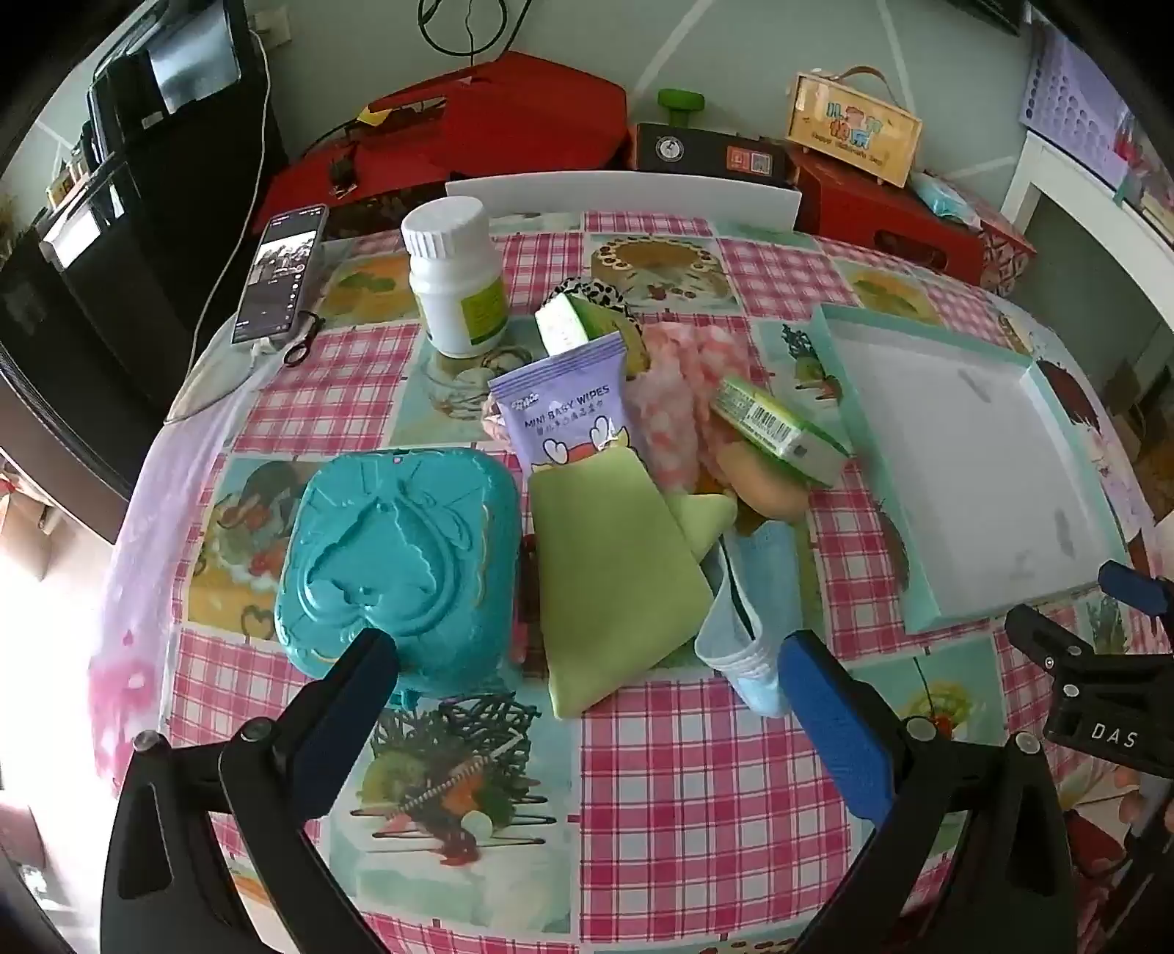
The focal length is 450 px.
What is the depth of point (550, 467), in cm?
18.1
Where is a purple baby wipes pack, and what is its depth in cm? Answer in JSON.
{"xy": [560, 405], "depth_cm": 18.6}
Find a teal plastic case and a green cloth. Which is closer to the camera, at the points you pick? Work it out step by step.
Teal plastic case: at (405, 541), depth ≈ 12.4 cm
Green cloth: at (625, 594), depth ≈ 16.4 cm
Compare the depths: 12.4 < 16.4
Closer: teal plastic case
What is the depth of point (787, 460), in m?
0.179
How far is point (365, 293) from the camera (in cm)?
33.0
